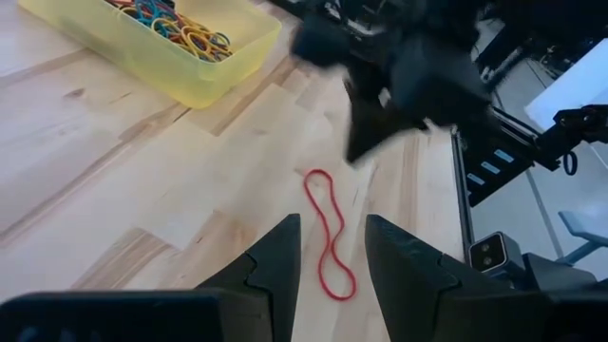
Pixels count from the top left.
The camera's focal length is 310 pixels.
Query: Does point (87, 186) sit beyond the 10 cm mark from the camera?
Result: Yes.
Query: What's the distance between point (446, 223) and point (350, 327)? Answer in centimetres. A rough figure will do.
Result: About 21 cm.
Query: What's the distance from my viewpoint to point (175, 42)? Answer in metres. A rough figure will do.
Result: About 0.37 m.
